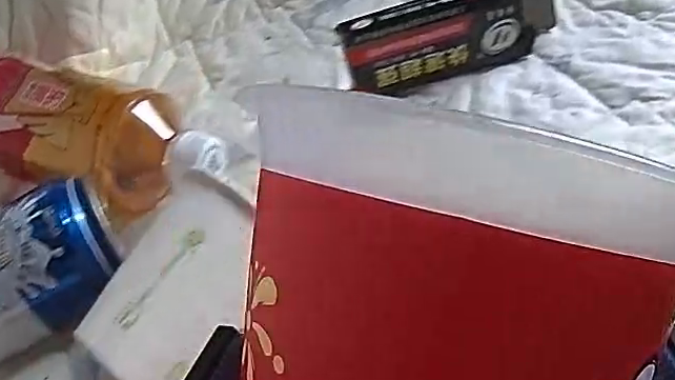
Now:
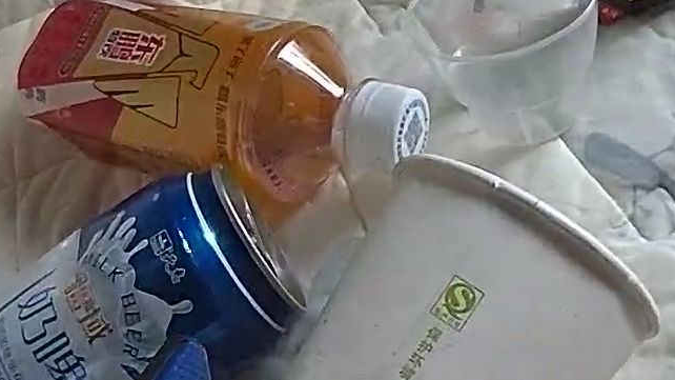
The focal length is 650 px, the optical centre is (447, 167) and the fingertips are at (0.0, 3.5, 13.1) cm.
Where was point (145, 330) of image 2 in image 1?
[33, 264]
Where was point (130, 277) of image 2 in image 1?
[28, 231]
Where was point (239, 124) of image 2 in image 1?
[105, 152]
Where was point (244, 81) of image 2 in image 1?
[111, 124]
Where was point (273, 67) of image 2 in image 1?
[129, 118]
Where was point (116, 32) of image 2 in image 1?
[34, 83]
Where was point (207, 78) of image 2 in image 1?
[90, 118]
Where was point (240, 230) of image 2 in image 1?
[96, 212]
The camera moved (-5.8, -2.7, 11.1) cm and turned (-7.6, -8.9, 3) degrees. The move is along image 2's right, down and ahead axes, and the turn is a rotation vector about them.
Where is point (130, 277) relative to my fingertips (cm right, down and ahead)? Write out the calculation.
Match in image 1: (28, 231)
Lens distortion: too large to triangulate
Depth by eye ~ 15.9 cm
Right of the camera ~ -8.5 cm
Down from the camera ~ 3.0 cm
Offset = (right, down, depth) - fingertips = (-8.5, 3.0, 15.9) - (0.0, 3.5, 13.1) = (-8.5, -0.5, 2.8) cm
Between the fingers? no
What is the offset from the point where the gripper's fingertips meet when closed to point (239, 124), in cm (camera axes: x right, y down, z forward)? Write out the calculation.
Match in image 1: (105, 152)
Lens distortion: large, but it has little effect on this depth
With the camera's turn undone = (105, 152) rotated by (7.6, 8.9, -3) degrees = (220, 83)
Parallax in y = 83 - 124 = -41 px
Pixels from centre = 83 - 167 = -84 px
Depth = (focal length * move down - pixels from centre * move ahead) / parallax = (650 * (-2.7) - (-84) * 11.1) / (-41) = (-1755 - (-932.4)) / (-41) = -822.6 / (-41) = 20.1 cm
Right of the camera ~ -6.7 cm
Down from the camera ~ -1.4 cm
Offset = (right, down, depth) - fingertips = (-6.7, -1.4, 20.1) - (0.0, 3.5, 13.1) = (-6.7, -4.9, 7.0) cm
Between the fingers? no
